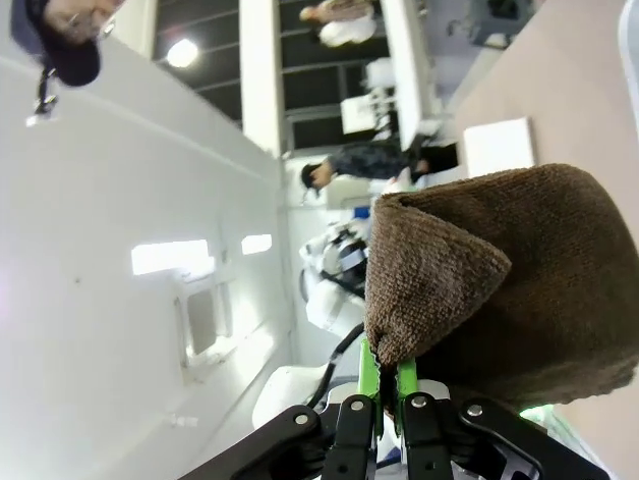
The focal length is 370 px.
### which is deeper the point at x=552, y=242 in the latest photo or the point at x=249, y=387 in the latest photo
The point at x=249, y=387 in the latest photo.

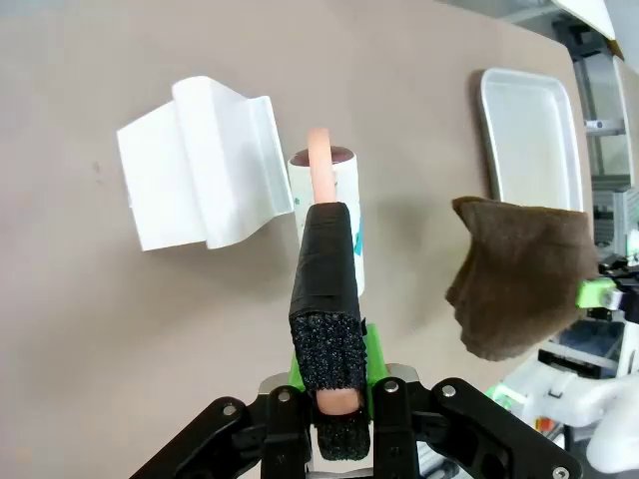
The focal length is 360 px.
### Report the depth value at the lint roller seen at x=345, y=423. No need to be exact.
About 0.1 m.

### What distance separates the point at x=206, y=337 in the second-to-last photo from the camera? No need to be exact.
About 3.0 m.

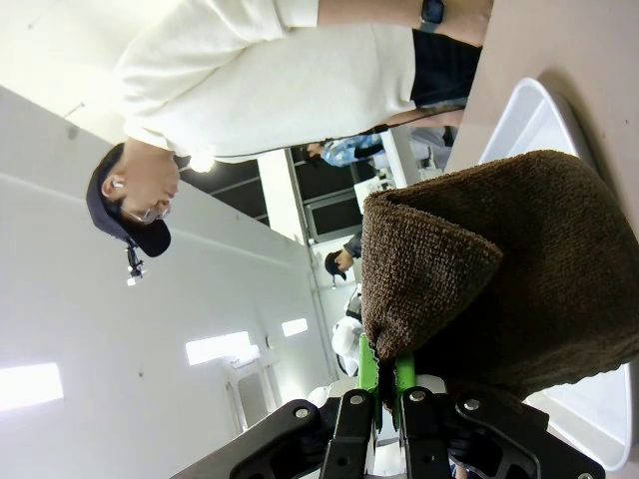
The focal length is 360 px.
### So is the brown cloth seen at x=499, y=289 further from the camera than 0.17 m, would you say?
No.

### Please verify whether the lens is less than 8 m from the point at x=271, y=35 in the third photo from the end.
Yes.

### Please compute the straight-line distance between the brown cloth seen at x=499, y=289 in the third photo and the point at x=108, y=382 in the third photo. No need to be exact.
About 2.1 m.

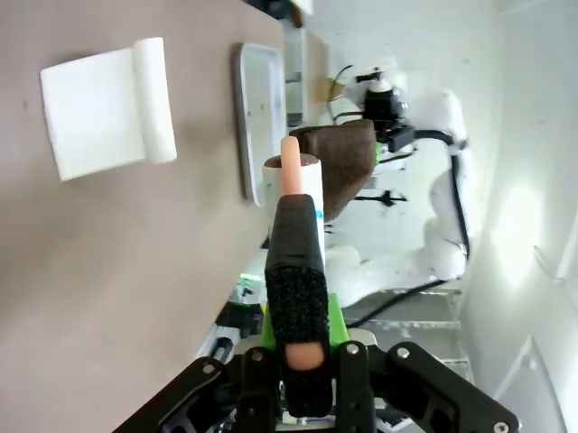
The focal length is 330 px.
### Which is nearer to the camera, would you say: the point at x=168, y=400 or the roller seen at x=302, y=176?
The point at x=168, y=400.

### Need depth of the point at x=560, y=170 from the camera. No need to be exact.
About 1.9 m.

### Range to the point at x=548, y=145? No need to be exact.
About 2.0 m.

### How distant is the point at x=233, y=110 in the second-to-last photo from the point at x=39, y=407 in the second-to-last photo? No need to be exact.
About 1.6 m.

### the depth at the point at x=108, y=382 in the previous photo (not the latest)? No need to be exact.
About 1.7 m.

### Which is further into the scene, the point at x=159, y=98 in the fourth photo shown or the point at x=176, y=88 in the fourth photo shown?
The point at x=176, y=88 in the fourth photo shown.

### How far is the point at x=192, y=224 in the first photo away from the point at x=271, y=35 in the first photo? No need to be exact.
About 3.5 m.

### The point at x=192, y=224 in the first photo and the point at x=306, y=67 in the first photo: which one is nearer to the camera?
The point at x=192, y=224 in the first photo.

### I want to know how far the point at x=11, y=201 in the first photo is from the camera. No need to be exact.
About 1.3 m.

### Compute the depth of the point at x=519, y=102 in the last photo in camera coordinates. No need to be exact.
About 2.5 m.

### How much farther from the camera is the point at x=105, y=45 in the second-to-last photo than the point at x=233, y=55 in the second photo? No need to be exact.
2.2 m.

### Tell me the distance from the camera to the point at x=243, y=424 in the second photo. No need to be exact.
About 0.1 m.

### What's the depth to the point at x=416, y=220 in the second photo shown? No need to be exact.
About 0.4 m.

